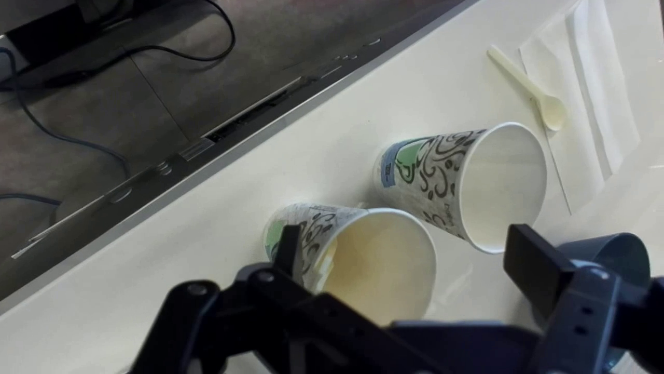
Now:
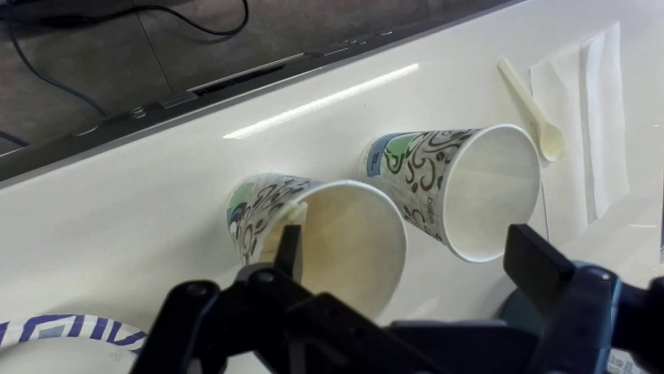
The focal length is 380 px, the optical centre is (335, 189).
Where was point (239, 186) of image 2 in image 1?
[271, 223]
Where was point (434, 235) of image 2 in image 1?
[457, 234]
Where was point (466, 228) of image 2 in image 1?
[485, 220]
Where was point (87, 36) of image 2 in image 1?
[89, 89]
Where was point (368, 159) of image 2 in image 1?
[381, 171]
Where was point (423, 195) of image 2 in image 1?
[440, 202]
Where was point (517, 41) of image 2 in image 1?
[502, 25]
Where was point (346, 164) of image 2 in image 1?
[361, 178]
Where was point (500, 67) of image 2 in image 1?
[490, 54]
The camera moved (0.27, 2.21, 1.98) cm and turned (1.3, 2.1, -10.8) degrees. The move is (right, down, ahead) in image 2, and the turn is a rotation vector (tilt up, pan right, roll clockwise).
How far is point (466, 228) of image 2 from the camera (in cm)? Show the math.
Same point in image 1: (485, 220)
Lens distortion: small
Without the rotation = (485, 220) rotated by (-1.3, -2.1, 10.8) degrees = (460, 254)
Shift in y = 254 - 228 = 26 px
Pixels from centre = 254 - 189 = 65 px
Depth = (focal length · move down - pixels from centre · move ahead) / shift = (380 · 2.21 - 65 · 1.98) / 26 = (839.8 - 128.7) / 26 = 711.1 / 26 = 27.4 cm
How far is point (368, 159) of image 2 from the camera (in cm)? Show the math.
Same point in image 1: (381, 171)
Lens distortion: small
Without the rotation = (381, 171) rotated by (-1.3, -2.1, 10.8) degrees = (369, 187)
Shift in y = 187 - 159 = 28 px
Pixels from centre = 187 - 189 = -2 px
Depth = (focal length · move down - pixels from centre · move ahead) / shift = (380 · 2.21 - (-2) · 1.98) / 28 = (839.8 - (-3.96)) / 28 = 843.76 / 28 = 30.1 cm
